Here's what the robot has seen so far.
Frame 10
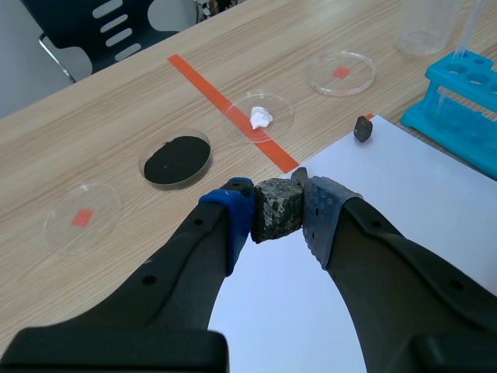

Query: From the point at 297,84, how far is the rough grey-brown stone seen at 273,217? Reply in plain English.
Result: My estimate is 13.2 in.
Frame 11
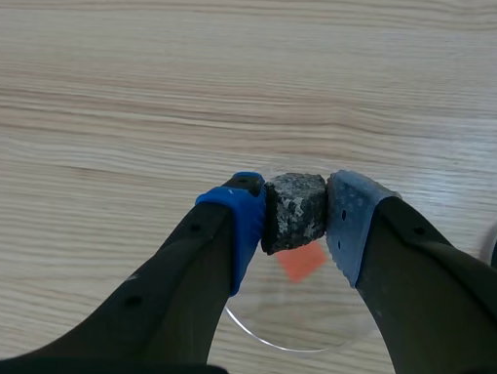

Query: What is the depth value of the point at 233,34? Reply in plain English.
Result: 9.6 in or so.
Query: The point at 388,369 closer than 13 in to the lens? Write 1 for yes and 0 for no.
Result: 1
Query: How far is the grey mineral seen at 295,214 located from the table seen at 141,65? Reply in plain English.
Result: Roughly 6.4 in.
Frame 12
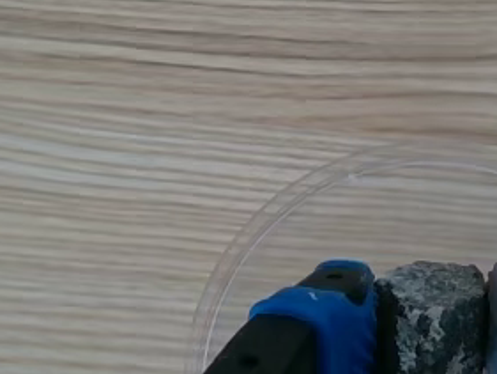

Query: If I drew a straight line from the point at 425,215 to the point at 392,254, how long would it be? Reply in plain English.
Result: ~0.4 in
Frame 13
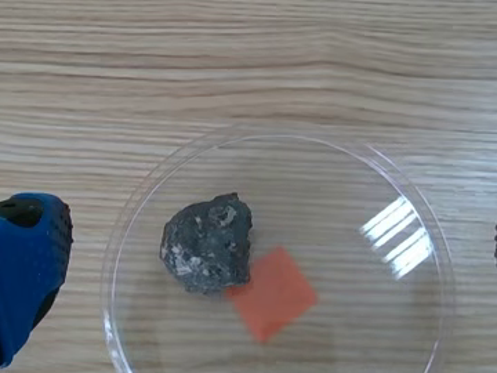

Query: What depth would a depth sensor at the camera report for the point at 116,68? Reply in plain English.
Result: It's 7.2 in away.
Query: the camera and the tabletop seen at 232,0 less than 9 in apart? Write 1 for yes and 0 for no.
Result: 1
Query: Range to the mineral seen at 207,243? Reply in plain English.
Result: About 6.1 in from the camera.
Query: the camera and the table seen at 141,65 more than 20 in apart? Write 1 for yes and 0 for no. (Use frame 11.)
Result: 0
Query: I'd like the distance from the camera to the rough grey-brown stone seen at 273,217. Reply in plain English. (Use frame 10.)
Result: It's 5.4 in away.
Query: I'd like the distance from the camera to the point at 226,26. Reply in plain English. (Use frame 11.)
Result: Estimated at 9.7 in.
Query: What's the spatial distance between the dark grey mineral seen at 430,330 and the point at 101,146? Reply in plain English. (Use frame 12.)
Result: About 3.5 in.
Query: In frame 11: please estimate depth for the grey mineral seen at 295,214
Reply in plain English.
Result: The depth is 5.4 in.
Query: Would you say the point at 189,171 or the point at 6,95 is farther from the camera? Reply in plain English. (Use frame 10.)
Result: The more distant is the point at 6,95.
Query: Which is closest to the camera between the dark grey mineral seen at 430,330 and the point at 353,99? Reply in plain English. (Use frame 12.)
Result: It looks like the dark grey mineral seen at 430,330 is nearer.
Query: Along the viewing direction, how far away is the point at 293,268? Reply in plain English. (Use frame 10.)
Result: 10.8 in.
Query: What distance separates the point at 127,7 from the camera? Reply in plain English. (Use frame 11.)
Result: About 10.3 in from the camera.
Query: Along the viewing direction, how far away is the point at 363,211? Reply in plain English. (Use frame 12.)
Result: The depth is 6.0 in.
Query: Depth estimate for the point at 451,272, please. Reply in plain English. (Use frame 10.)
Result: Depth: 3.1 in.
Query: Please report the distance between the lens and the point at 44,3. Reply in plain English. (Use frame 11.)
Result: Maybe 10.8 in.
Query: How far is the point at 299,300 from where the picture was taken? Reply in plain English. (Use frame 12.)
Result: I'd say 4.6 in.
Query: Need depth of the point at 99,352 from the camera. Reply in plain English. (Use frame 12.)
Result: About 6.1 in.
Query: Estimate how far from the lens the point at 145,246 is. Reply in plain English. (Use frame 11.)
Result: 8.1 in, roughly.
